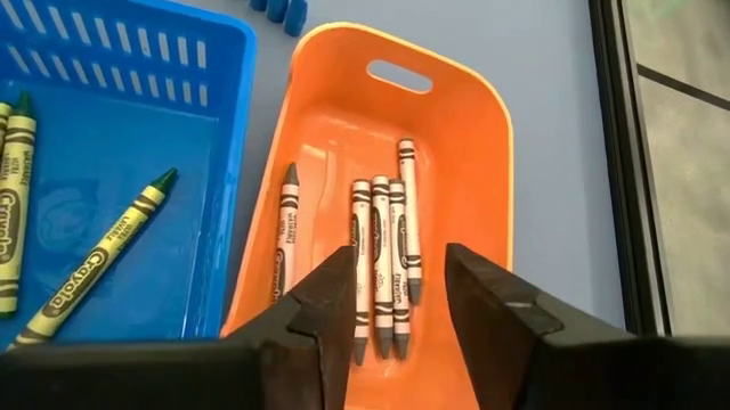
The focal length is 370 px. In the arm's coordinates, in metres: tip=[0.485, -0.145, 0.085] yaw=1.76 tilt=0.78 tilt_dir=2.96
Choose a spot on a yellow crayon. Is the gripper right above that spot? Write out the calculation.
Yellow crayon: at (39, 330)
Where the gripper would land: (329, 298)
Gap right in the image ≈ -0.110 m
Gap up in the image ≈ -0.018 m
Image right, in the arm's axes = (cos(yaw), sin(yaw)) = (cos(1.76), sin(1.76)) = (-0.188, 0.982)
Image up, in the arm's axes = (-sin(yaw), cos(yaw)) = (-0.982, -0.188)
Move = gap right · image right + gap up · image up = -0.110 · (-0.188, 0.982) + (-0.018) · (-0.982, -0.188) = (0.038, -0.105) m
Target = tip + move = (0.485, -0.145) + (0.038, -0.105) = (0.523, -0.250) m
Distance to move = √(0.038² + (-0.105)²) = 0.112 m
Lined up (within 0.02 m)? 0.112 ≥ 0.02, so no
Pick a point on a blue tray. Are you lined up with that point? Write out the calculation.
Blue tray: at (132, 68)
Where the gripper would land: (329, 298)
Gap right in the image ≈ -0.098 m
Gap up in the image ≈ 0.088 m
Image right, in the arm's axes = (cos(yaw), sin(yaw)) = (cos(1.76), sin(1.76)) = (-0.188, 0.982)
Image up, in the arm's axes = (-sin(yaw), cos(yaw)) = (-0.982, -0.188)
Move = gap right · image right + gap up · image up = -0.098 · (-0.188, 0.982) + 0.088 · (-0.982, -0.188) = (-0.068, -0.113) m
Target = tip + move = (0.485, -0.145) + (-0.068, -0.113) = (0.417, -0.258) m
Distance to move = √((-0.068)² + (-0.113)²) = 0.132 m
Lined up (within 0.02 m)? 0.132 ≥ 0.02, so no
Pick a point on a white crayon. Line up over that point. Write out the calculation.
White crayon: at (406, 148)
Where the gripper would land: (329, 298)
Gap right in the image ≈ 0.037 m
Gap up in the image ≈ 0.082 m
Image right, in the arm's axes = (cos(yaw), sin(yaw)) = (cos(1.76), sin(1.76)) = (-0.188, 0.982)
Image up, in the arm's axes = (-sin(yaw), cos(yaw)) = (-0.982, -0.188)
Move = gap right · image right + gap up · image up = 0.037 · (-0.188, 0.982) + 0.082 · (-0.982, -0.188) = (-0.087, 0.021) m
Target = tip + move = (0.485, -0.145) + (-0.087, 0.021) = (0.398, -0.124) m
Distance to move = √((-0.087)² + 0.021²) = 0.089 m
Already lined up (within 0.02 m)? 0.089 ≥ 0.02, so no
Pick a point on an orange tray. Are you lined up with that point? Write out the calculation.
Orange tray: at (348, 115)
Where the gripper would land: (329, 298)
Gap right in the image ≈ 0.003 m
Gap up in the image ≈ 0.097 m
Image right, in the arm's axes = (cos(yaw), sin(yaw)) = (cos(1.76), sin(1.76)) = (-0.188, 0.982)
Image up, in the arm's axes = (-sin(yaw), cos(yaw)) = (-0.982, -0.188)
Move = gap right · image right + gap up · image up = 0.003 · (-0.188, 0.982) + 0.097 · (-0.982, -0.188) = (-0.096, -0.015) m
Target = tip + move = (0.485, -0.145) + (-0.096, -0.015) = (0.389, -0.160) m
Distance to move = √((-0.096)² + (-0.015)²) = 0.097 m
Lined up (within 0.02 m)? 0.097 ≥ 0.02, so no
